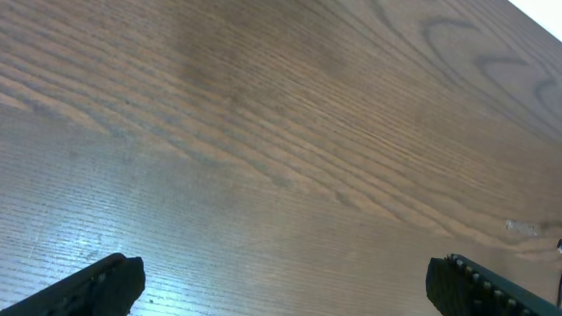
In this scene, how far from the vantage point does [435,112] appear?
41.0 centimetres

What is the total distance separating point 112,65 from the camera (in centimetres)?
27.9

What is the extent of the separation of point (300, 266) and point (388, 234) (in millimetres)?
124

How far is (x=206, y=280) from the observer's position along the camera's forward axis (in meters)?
0.32

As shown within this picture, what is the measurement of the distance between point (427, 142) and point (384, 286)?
0.648 feet

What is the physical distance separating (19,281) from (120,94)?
18.0 centimetres

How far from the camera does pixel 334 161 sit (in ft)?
1.19

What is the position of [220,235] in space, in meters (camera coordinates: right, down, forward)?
(-0.062, 0.080, 0.322)

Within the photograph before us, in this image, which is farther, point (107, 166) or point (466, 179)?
point (466, 179)

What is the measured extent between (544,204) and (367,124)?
37.6cm

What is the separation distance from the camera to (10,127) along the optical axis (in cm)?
25.7

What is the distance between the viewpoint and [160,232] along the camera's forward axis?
0.30m

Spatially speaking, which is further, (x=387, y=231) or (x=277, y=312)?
(x=387, y=231)

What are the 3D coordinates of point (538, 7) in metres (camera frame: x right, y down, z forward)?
(0.373, -0.219, 0.444)

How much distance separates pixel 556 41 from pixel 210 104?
0.56m

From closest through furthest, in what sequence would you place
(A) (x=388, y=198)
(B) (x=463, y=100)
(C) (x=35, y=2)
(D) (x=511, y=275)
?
1. (C) (x=35, y=2)
2. (A) (x=388, y=198)
3. (B) (x=463, y=100)
4. (D) (x=511, y=275)

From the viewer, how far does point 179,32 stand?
0.975 feet

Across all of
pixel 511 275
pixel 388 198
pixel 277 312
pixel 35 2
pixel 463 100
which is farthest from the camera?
pixel 511 275

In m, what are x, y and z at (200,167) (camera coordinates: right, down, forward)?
(-0.079, 0.009, 0.311)

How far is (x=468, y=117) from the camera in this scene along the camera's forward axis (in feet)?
1.42

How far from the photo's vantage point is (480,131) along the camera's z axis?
0.44m

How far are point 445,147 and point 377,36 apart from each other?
0.585 ft

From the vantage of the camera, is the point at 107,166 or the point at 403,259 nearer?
the point at 107,166
